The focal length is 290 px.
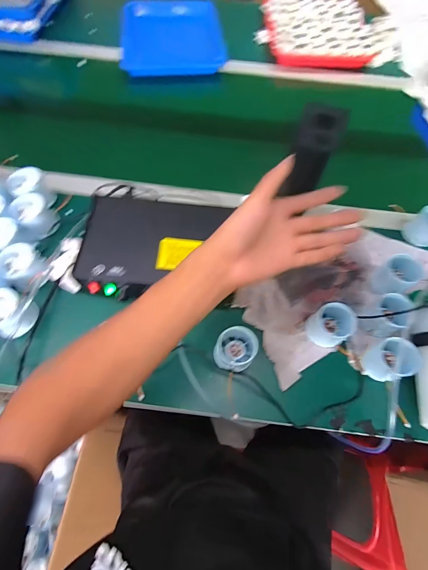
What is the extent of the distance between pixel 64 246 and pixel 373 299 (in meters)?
0.493

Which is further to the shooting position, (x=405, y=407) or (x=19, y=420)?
(x=405, y=407)

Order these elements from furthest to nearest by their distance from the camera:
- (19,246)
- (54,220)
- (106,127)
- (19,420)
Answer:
(106,127) > (54,220) > (19,246) > (19,420)

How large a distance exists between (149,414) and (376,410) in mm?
365

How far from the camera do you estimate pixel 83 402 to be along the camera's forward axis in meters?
0.252

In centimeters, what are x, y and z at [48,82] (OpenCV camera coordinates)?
(-50.9, -62.3, 89.9)

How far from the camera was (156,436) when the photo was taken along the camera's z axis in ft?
1.678

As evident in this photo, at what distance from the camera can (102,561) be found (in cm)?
21.3

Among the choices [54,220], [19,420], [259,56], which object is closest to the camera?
[19,420]

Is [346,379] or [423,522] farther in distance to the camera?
[423,522]

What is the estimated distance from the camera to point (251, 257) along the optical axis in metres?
0.285

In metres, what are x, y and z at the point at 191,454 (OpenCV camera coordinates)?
(-0.038, 0.287, 0.494)

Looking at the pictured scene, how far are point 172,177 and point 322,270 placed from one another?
1.050 metres

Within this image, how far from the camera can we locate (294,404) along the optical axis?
0.404m

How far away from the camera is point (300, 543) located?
0.397 meters

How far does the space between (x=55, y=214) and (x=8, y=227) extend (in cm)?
7.3

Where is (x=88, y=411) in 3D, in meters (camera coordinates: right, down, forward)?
(-0.110, 0.111, 0.257)

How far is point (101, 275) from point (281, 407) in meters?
0.313

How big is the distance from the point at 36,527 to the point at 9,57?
1.232 m

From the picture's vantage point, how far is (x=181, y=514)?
1.180 feet

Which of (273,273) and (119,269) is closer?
(273,273)

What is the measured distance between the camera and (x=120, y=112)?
1103mm

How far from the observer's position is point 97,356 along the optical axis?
25.6cm
